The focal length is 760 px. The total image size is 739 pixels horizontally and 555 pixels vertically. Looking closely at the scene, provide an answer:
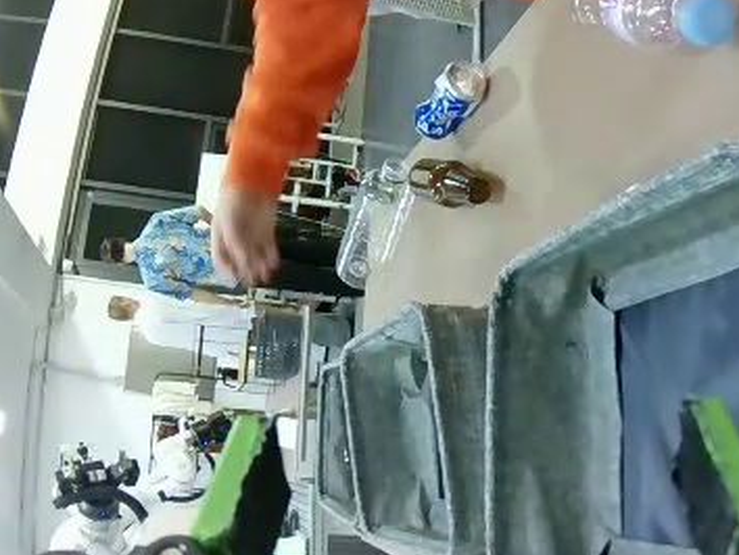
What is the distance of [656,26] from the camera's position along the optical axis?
419mm

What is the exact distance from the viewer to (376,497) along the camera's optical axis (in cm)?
83.5

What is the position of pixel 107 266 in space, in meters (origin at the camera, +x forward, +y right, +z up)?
(5.933, -2.162, 0.063)

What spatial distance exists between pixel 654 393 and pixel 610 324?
69 millimetres

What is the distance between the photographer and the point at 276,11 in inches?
29.63

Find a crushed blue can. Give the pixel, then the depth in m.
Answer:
(449, 99), 0.846 m

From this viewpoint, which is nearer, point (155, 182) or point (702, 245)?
point (702, 245)

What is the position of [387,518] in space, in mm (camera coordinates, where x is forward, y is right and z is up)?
(828, 15, -276)

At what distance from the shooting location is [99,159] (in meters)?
6.148

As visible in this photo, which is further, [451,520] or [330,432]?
[330,432]

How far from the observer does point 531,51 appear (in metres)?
0.706

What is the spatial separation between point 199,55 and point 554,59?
630.7 cm

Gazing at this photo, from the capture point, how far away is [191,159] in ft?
20.812

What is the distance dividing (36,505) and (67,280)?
1819mm

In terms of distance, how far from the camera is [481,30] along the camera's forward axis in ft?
11.036

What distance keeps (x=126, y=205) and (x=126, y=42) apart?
4.878ft

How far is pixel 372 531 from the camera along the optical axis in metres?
0.806
